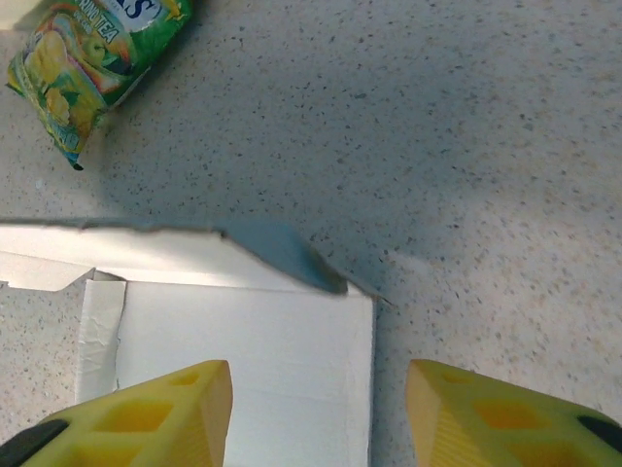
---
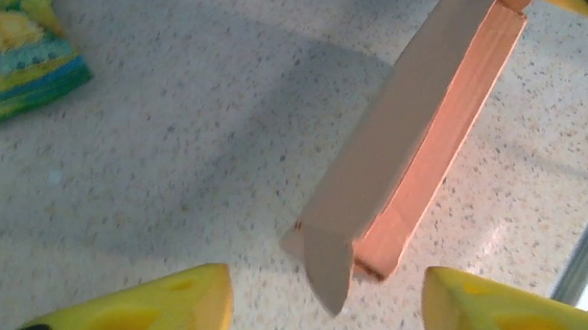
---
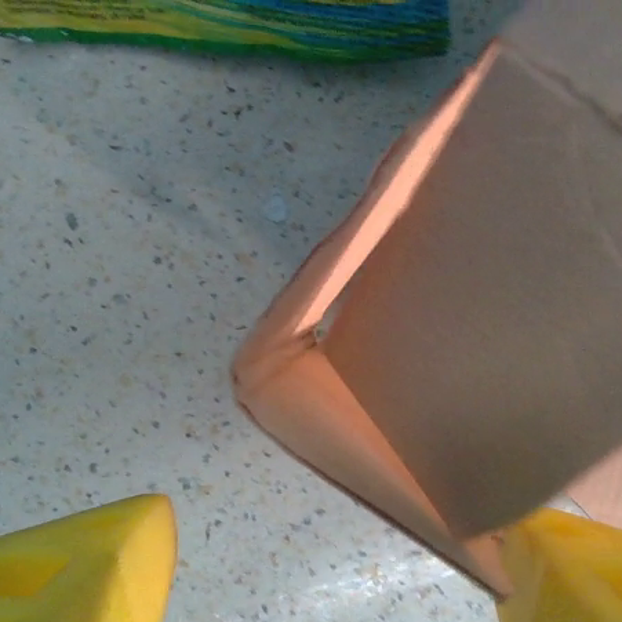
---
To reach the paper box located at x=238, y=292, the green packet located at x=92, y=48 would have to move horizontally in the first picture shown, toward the right.
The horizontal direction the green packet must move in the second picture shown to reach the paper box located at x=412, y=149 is right.
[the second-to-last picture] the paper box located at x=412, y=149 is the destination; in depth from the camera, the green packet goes closer
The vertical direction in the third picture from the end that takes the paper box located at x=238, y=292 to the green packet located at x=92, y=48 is up.
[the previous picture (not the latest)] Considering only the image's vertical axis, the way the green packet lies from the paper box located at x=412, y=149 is up.
